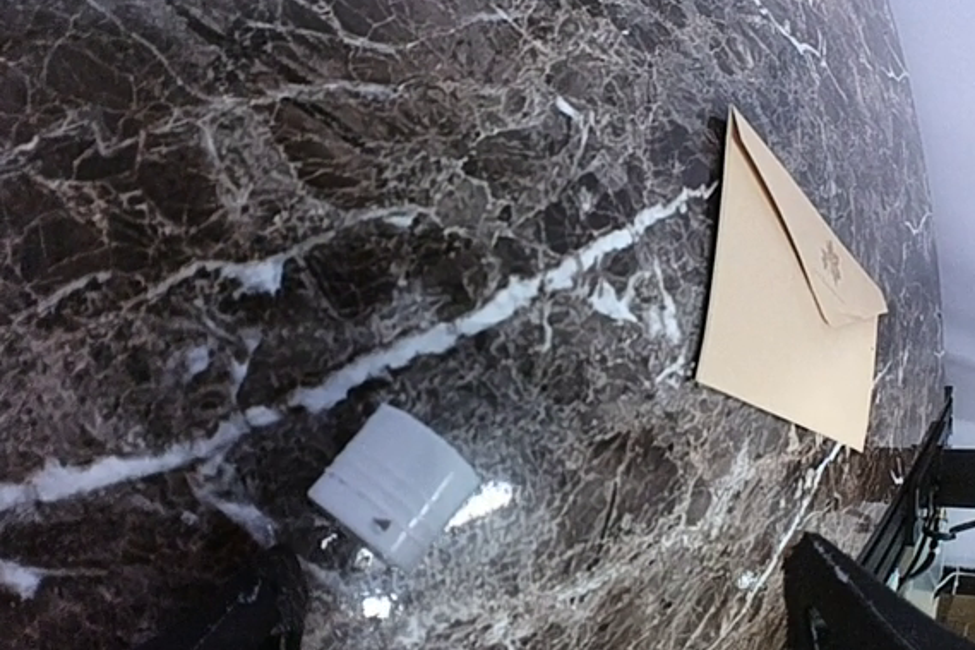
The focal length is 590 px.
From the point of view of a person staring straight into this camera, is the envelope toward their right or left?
Left

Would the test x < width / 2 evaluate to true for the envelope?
No

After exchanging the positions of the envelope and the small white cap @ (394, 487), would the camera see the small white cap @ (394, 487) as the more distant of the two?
Yes

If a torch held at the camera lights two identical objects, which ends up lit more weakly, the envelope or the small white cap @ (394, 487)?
The envelope

